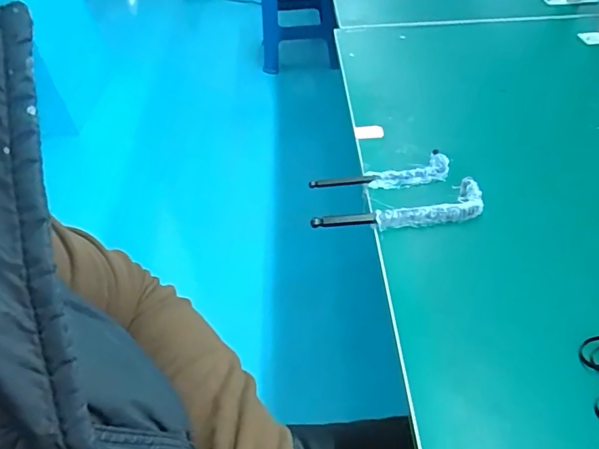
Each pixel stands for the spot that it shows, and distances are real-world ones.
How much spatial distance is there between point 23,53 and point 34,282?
0.06m

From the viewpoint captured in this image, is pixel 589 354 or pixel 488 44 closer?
pixel 589 354

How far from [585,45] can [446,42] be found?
8.72 inches

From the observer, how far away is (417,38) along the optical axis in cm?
78.2

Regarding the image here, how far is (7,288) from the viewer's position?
0.12 metres

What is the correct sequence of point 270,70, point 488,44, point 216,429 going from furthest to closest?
point 270,70 → point 488,44 → point 216,429

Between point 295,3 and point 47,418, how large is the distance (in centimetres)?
245.2

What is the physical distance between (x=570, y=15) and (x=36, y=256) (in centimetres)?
93.3

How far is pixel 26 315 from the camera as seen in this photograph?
12.3 centimetres

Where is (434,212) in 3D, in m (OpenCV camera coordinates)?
(0.135, -0.012, 0.456)

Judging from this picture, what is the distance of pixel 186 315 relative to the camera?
1.126 ft

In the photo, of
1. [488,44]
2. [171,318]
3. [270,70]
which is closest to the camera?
[171,318]

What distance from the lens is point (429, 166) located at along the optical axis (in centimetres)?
51.3

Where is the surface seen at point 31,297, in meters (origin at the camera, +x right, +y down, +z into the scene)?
(-0.063, 0.017, 0.122)

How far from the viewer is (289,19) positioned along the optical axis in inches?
81.72

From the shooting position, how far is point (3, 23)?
0.13 m

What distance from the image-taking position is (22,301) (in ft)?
0.40

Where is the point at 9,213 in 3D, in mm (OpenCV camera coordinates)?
(-70, -3, 124)

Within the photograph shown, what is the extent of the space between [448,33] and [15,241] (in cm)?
79.4

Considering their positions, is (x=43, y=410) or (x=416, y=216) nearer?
(x=43, y=410)

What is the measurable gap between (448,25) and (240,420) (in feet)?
2.35

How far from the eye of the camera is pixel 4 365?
0.390 feet

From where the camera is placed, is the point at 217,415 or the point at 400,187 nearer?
the point at 217,415
